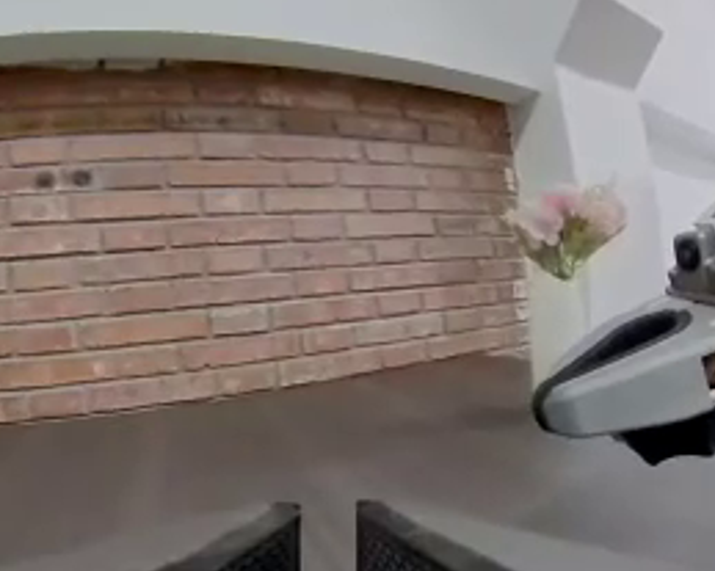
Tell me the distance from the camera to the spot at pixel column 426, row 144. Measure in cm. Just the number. 102.9
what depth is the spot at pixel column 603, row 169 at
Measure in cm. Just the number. 102.7
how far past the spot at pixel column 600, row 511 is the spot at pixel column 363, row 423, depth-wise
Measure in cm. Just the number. 29.0
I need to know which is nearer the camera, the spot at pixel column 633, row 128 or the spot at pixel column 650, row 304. spot at pixel column 650, row 304
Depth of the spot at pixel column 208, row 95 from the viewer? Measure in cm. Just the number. 80.1
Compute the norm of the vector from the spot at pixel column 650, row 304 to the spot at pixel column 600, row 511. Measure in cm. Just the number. 19.2
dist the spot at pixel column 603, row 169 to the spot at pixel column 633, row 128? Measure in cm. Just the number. 25.9
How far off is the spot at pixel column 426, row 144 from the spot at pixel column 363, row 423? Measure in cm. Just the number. 73.4
